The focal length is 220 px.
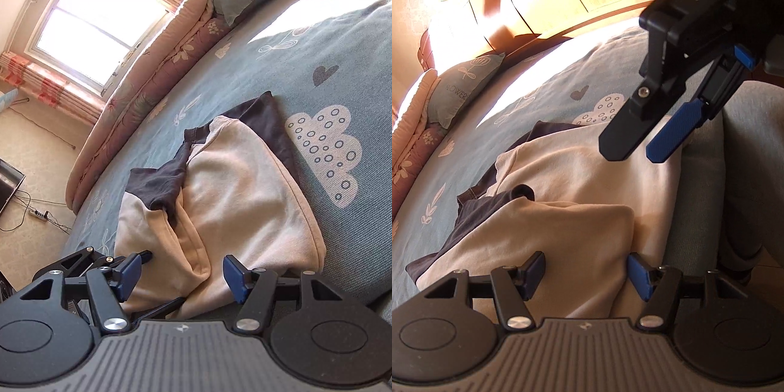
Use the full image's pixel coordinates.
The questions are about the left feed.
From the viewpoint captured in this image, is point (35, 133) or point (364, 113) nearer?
point (364, 113)

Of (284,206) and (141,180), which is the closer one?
(284,206)

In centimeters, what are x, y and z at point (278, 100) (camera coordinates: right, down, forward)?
(10.7, -12.3, 25.9)

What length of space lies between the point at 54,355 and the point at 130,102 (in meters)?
1.156

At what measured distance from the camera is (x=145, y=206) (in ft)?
0.826

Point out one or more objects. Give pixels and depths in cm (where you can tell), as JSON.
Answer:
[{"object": "cream garment", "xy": [220, 193], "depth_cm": 23.5}, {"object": "blue patterned bedspread", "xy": [371, 90]}]

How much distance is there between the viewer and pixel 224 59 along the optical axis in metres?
0.545

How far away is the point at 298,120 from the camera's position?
21.7 centimetres

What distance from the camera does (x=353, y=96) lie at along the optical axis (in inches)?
6.40

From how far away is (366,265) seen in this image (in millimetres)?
105

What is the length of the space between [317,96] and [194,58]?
0.821 m

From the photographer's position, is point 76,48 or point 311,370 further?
point 76,48

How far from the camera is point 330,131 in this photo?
175 millimetres

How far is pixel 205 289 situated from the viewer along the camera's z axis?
0.624 ft

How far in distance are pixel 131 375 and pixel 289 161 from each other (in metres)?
0.200

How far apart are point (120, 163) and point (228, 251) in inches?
32.58

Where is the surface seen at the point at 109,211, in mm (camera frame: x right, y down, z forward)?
(-259, 46, 646)

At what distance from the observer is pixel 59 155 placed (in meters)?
2.348
